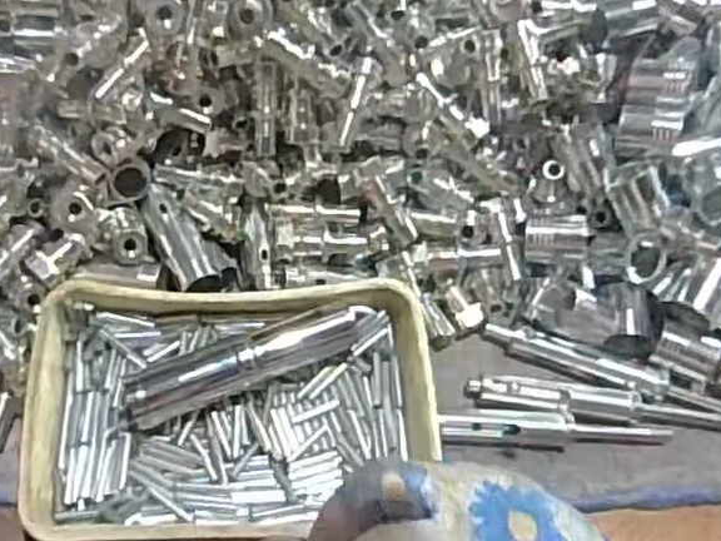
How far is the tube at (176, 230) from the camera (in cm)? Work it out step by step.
Edge pixels: (152, 182), (201, 289)
Real size: about 6.6 cm
Size in the image = sqrt((201 - 152)^2 + (289 - 182)^2) = 118 px
Focal length: about 800 px
Depth = focal length * real size / size in the image = 800 * 6.6 / 118 = 44.7 cm
